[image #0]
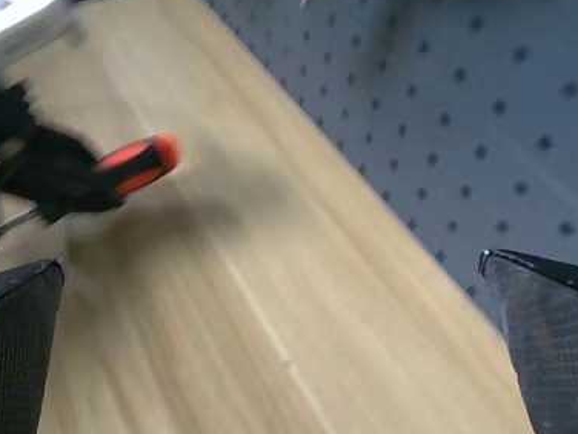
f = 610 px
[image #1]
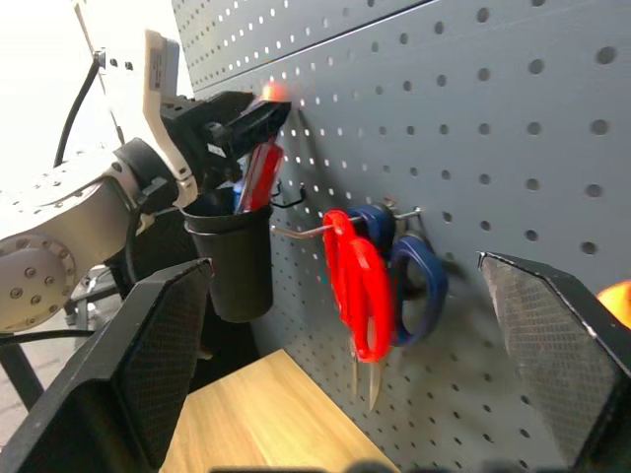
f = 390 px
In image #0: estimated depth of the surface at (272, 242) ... 13.3in
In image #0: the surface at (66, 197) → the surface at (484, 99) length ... 7.9in
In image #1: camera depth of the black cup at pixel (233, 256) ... 13.6in
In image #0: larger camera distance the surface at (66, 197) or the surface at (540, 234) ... the surface at (66, 197)
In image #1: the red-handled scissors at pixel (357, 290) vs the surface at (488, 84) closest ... the surface at (488, 84)
